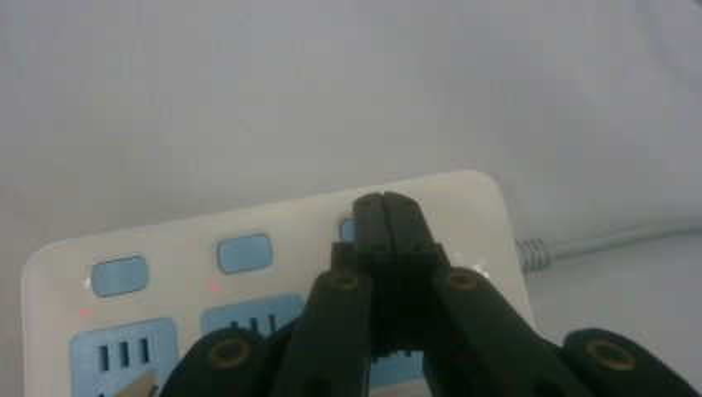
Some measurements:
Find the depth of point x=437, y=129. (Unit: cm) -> 16.2 cm.
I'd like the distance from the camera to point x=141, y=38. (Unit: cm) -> 16.5 cm.
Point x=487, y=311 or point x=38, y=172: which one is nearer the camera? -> Point x=487, y=311.
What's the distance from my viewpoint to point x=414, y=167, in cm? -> 15.9 cm.
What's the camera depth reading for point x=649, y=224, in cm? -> 15.8 cm.
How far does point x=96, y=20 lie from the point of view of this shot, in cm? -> 16.6 cm.
